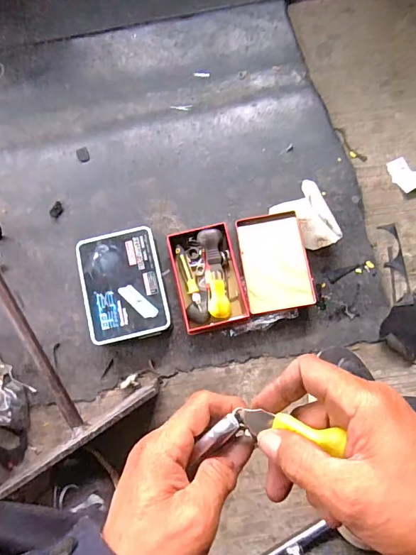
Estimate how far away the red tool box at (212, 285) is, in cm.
66.1
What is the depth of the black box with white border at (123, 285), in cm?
64.0
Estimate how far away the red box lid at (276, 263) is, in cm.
67.1
